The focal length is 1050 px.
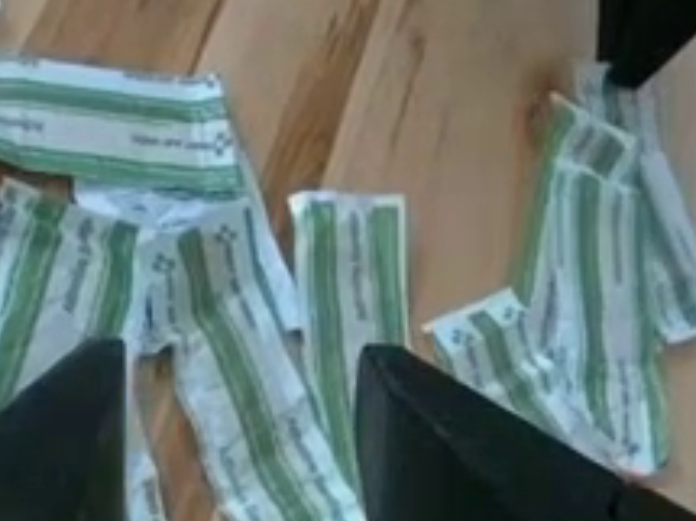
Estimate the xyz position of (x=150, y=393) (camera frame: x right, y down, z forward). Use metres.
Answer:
(-0.046, 0.031, 0.239)

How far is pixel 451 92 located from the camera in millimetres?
329

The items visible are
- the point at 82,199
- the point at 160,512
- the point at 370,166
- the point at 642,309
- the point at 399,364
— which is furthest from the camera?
the point at 642,309

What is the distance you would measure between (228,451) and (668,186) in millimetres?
187

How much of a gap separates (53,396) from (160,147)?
0.184 m

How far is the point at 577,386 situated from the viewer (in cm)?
30.3

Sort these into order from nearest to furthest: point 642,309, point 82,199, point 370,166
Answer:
point 82,199 < point 370,166 < point 642,309

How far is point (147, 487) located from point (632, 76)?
203 mm

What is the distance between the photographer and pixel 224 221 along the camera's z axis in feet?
0.875

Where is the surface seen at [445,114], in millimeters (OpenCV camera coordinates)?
(27, -44, 324)

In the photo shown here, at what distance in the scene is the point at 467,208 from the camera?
0.314 meters

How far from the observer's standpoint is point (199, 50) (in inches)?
11.29

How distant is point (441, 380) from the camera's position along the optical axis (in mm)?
99

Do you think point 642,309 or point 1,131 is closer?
point 1,131

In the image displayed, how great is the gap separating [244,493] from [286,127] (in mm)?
103

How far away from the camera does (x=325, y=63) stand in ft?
1.011

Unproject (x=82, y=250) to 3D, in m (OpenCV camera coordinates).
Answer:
(-0.063, -0.002, 0.241)

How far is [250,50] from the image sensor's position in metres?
0.296

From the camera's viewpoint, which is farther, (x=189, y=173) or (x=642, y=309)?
(x=642, y=309)

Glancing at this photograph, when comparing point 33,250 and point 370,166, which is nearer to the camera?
point 33,250

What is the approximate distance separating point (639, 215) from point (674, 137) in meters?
0.042

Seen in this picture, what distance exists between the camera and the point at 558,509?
0.074 metres

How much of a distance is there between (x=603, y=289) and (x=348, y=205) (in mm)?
85
